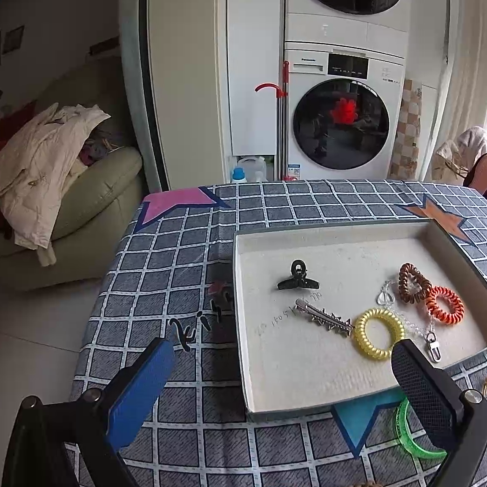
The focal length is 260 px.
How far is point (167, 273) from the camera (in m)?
0.308
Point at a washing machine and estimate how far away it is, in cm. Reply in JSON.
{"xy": [343, 116], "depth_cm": 109.9}
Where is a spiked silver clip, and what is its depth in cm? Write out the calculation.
Position in the image: (324, 317)
Endpoints: (295, 305), (351, 330)
Size in the image = sqrt((351 - 295)^2 + (330 - 305)^2) = 61 px
Actual size: about 6.1 cm
Depth = focal length * actual size / size in the image = 260 * 6.1 / 61 = 26.0 cm
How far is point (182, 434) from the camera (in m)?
0.173
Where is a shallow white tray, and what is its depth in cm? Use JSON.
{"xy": [313, 382], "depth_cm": 21.0}
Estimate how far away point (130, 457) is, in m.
0.150
